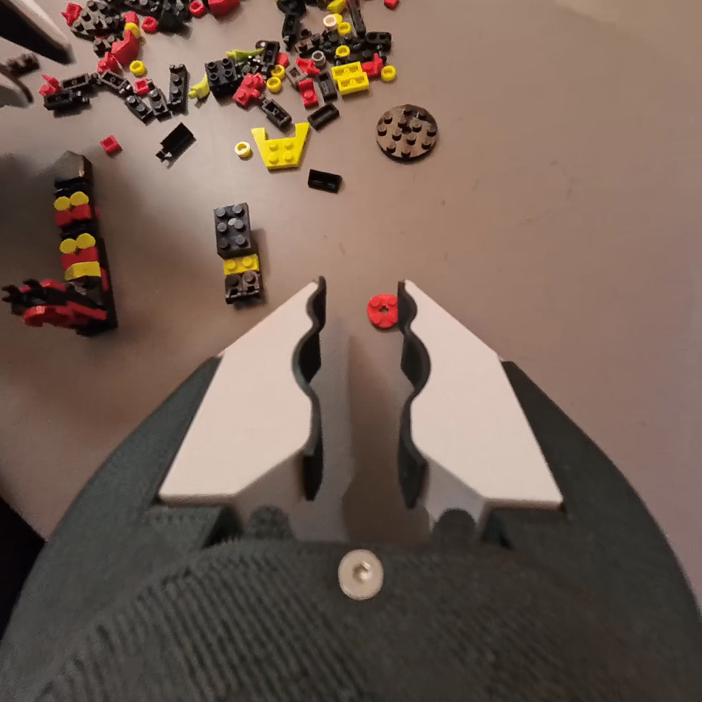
Q: So how far away from us is the spot at (118, 70) in this picture?
A: About 20.7 centimetres.
Q: camera to the spot at (305, 404) distance pls
A: Estimated at 8.2 centimetres.
Q: In the actual world, the spot at (115, 168) is how far from the spot at (118, 70)?
A: Somewhere around 6.5 centimetres.
Q: Calculate the distance from the spot at (502, 451) to the spot at (305, 404).
A: Estimated: 4.1 centimetres.
